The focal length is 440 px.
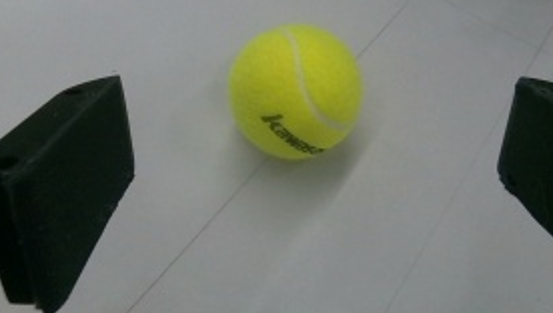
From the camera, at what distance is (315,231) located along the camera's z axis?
219 millimetres

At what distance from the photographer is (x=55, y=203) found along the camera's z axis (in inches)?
2.84

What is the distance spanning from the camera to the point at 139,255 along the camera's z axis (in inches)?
8.23

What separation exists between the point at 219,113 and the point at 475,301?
0.165 meters

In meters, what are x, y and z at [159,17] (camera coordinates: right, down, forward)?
(-0.077, -0.092, 0.286)

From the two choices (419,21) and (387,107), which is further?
(419,21)

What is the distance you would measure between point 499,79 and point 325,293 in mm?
181

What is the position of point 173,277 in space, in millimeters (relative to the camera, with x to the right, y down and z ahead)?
(-47, 56, 205)

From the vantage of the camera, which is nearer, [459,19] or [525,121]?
[525,121]

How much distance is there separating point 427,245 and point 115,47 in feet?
0.710

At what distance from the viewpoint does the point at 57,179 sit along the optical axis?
0.238 ft

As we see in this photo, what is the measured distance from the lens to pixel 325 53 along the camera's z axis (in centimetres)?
19.6

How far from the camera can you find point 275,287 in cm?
20.5

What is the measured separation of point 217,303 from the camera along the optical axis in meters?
0.200

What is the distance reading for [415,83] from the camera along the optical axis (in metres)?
0.270

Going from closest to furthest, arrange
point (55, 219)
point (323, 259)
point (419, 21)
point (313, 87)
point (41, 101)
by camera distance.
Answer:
point (55, 219) → point (313, 87) → point (323, 259) → point (41, 101) → point (419, 21)

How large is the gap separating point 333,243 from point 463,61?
0.514ft

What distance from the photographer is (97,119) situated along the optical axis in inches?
3.31

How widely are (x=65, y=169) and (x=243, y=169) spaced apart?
0.528ft

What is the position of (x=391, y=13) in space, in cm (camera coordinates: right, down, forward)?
(8.1, -10.1, 30.0)

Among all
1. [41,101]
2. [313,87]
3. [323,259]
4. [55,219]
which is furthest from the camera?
[41,101]

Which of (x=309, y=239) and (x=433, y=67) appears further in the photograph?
(x=433, y=67)

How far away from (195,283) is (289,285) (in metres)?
0.044
